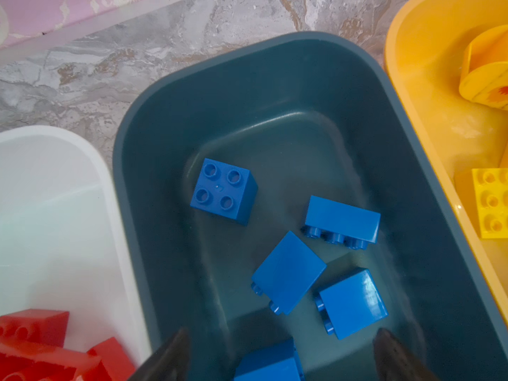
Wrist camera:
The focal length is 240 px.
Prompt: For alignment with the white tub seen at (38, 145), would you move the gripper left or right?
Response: left

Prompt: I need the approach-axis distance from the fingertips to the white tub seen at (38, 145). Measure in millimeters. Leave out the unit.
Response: 80

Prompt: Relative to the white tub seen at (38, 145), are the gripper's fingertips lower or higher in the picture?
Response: lower

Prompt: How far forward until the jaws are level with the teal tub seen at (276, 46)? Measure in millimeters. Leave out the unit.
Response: 106

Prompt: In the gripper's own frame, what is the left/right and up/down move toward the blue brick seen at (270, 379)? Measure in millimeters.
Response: 5 to the left, 63 down

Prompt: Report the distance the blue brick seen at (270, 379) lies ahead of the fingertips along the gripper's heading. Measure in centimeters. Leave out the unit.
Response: 2.2

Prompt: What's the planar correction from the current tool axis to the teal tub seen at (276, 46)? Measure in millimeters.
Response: 1 to the left, 104 up

